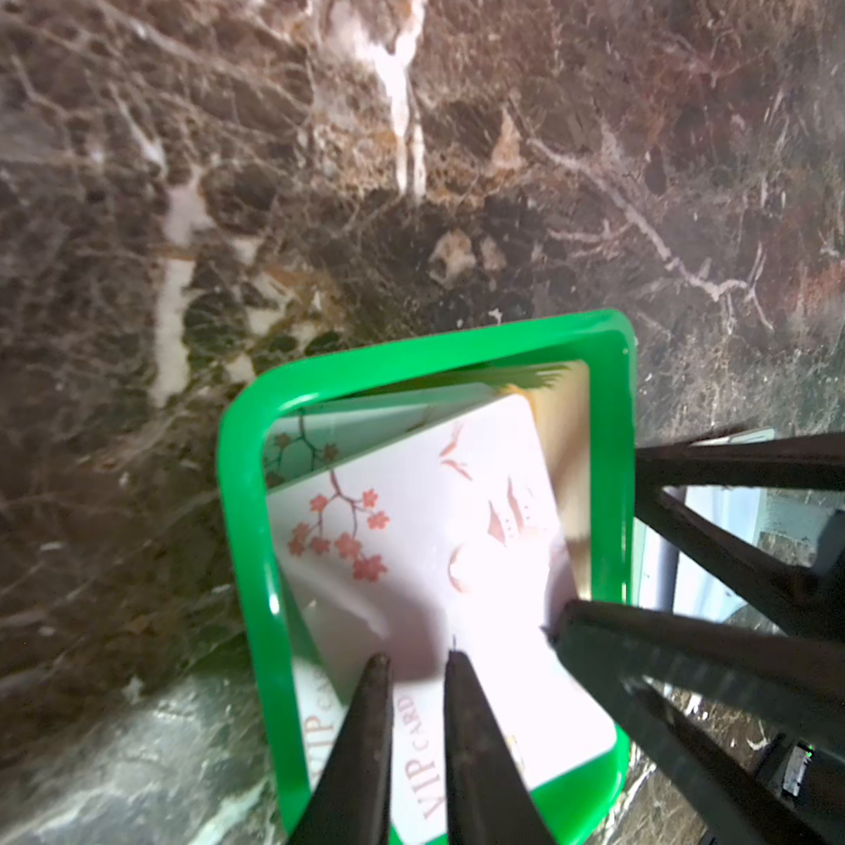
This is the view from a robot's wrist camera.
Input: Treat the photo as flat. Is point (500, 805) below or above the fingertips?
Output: below
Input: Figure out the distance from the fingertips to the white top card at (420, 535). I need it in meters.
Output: ~0.028 m
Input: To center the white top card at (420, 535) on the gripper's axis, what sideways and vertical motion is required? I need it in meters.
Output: 0.002 m right, 0.026 m up
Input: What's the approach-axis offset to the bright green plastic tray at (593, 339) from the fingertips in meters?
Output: ~0.043 m
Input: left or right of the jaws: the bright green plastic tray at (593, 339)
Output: right
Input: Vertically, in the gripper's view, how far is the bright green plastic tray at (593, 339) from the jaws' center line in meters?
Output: 0.052 m up
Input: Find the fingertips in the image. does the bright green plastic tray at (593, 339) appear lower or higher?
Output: higher
